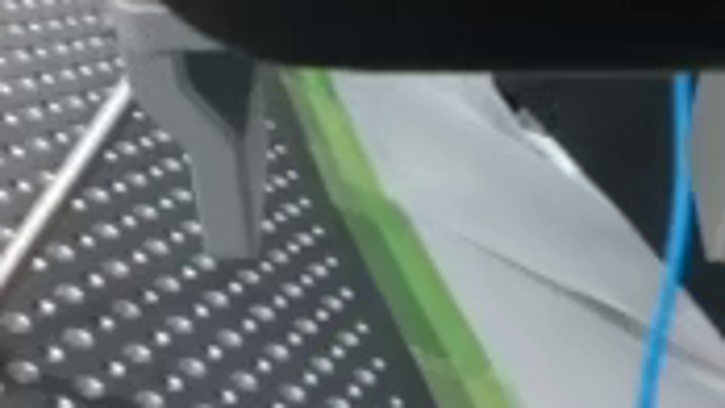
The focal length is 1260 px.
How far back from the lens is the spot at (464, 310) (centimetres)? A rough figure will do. 56 centimetres
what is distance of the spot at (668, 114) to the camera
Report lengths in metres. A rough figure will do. 0.93 metres
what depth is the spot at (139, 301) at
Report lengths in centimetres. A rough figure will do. 41 centimetres
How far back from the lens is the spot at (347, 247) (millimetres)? 534 millimetres
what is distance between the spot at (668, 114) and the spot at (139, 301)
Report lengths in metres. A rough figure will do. 0.61 metres
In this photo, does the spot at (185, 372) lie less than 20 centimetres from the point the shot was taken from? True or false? false
